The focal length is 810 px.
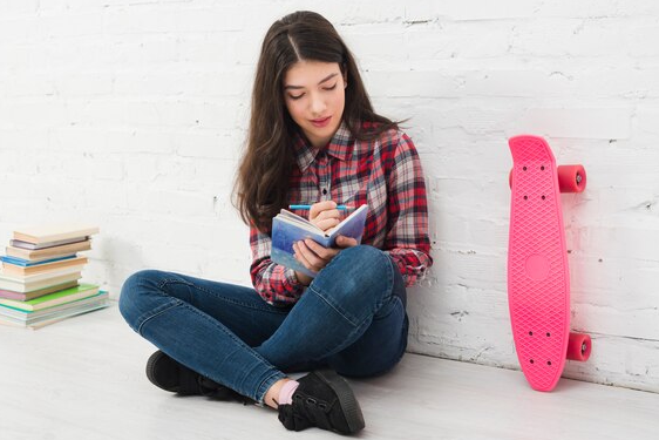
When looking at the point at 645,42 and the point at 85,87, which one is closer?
the point at 645,42

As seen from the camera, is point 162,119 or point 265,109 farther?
point 162,119

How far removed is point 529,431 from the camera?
68.1 inches

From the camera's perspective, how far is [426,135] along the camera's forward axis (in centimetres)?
220

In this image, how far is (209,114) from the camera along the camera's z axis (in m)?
2.59

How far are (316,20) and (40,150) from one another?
4.73 ft

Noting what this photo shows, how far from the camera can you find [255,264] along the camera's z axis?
212cm

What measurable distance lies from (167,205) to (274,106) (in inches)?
33.5

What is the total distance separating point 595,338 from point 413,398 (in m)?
0.49

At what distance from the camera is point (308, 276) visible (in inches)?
77.2

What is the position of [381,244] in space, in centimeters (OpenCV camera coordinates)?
(14, 6, 213)

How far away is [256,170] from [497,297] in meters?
0.72

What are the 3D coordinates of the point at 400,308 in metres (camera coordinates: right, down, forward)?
(0.17, 0.21, 1.94)

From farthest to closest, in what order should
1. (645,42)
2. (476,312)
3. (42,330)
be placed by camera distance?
(42,330) → (476,312) → (645,42)

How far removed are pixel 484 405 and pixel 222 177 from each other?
1.15m

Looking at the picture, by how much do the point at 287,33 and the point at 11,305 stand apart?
4.44 ft

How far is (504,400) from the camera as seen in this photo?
1.92 metres

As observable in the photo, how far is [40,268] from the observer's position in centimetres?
267

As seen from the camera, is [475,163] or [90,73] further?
[90,73]

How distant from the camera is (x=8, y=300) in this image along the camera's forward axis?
2664mm

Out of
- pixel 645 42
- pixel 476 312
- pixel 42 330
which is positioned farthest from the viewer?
pixel 42 330

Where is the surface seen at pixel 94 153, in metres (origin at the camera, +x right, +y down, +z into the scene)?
(-0.83, -0.24, 2.87)

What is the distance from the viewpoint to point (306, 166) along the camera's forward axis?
7.00 ft
